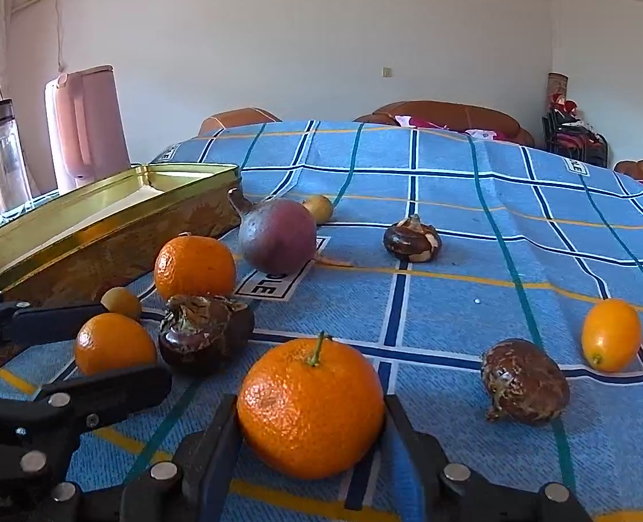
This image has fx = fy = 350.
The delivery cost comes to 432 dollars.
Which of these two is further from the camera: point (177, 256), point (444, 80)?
point (444, 80)

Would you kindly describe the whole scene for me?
Several fruits and vegetables are spread over a cloth-covered table, with dark gripper jaws reaching in from the bottom edge. A gold-rimmed tray and a pink jug-like container stand on the left. Brown, rounded furniture and a pale wall can be seen in the background.

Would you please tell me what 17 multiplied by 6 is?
102.

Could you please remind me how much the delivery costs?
432 dollars.

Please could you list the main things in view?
There are orange citrus fruits, a purple beet-like root, shiny brown chestnut-like items, small tan round fruits, a gold-rimmed tray and a pink jug-like container.

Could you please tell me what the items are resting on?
A blue checked tablecloth.

